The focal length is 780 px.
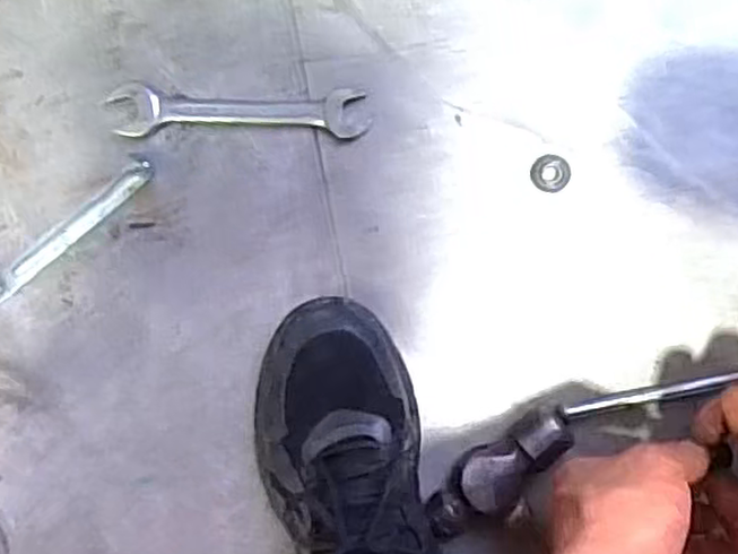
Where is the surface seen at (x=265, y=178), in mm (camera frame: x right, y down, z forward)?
(-74, -70, 552)

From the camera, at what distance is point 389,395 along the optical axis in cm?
49.0

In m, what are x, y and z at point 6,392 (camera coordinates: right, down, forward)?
(-0.260, 0.083, 0.558)

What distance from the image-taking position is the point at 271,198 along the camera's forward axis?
21.71 inches

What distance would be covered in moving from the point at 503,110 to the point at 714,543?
0.984 ft

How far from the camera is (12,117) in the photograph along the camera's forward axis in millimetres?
564

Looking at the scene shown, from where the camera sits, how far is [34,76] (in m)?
0.56

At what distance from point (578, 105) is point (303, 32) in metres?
0.20

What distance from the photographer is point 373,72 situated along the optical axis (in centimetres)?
54.4

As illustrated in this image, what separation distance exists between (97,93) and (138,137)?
0.04 m

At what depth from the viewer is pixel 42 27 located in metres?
0.56

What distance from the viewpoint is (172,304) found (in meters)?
0.55

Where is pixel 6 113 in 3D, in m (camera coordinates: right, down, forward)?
(-0.264, -0.119, 0.565)

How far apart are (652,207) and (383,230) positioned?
18.4cm

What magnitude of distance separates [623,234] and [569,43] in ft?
0.45

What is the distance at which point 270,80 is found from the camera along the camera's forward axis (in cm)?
55.1

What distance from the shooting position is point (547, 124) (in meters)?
0.54

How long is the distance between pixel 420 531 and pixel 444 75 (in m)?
0.30
